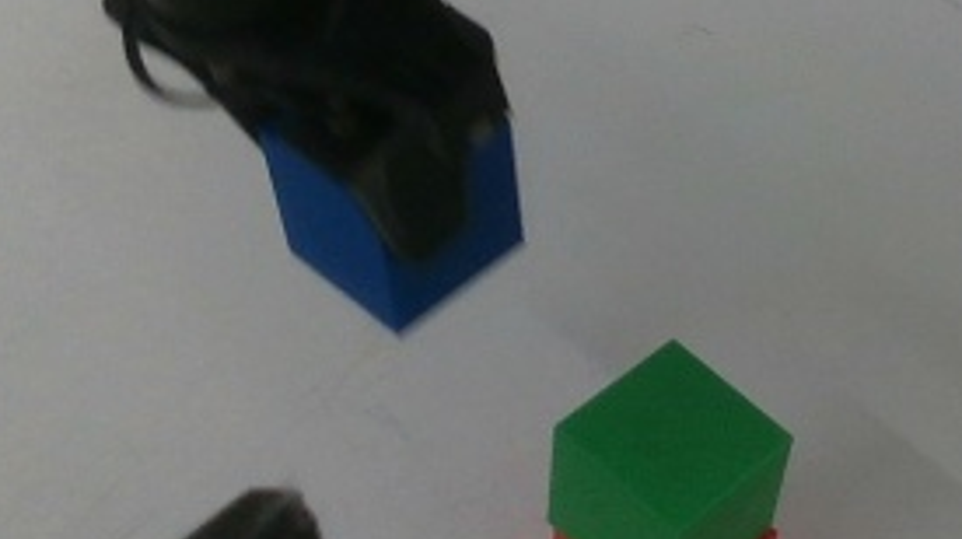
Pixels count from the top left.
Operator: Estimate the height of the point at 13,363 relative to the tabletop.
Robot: roughly 0.0 cm
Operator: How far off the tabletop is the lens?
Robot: roughly 47.1 cm
